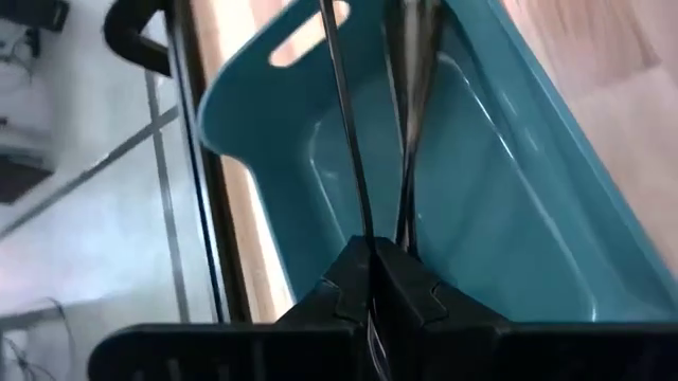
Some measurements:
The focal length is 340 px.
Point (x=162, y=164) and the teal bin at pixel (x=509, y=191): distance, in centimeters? About 190.8 centimeters.
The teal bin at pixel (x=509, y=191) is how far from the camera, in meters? About 0.169 meters.
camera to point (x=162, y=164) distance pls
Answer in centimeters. About 177.9 centimeters.
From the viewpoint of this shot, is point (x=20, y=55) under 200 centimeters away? No.
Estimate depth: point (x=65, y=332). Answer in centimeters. About 226.4 centimeters.
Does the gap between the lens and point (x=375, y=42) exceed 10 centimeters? Yes.
